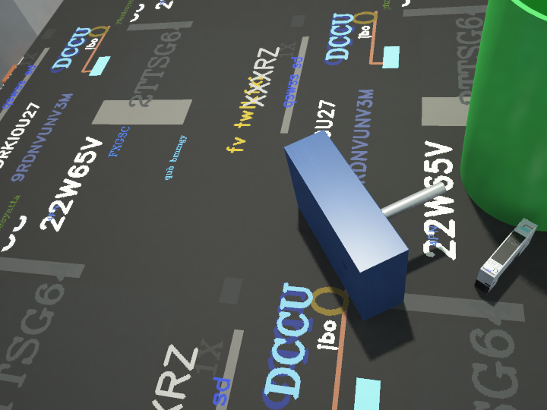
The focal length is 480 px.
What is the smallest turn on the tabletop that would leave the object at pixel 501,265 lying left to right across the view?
44°.
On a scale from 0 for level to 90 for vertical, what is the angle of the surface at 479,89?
89°.
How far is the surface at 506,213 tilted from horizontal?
87°.
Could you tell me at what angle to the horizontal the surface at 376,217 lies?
0°.
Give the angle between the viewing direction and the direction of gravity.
37°.
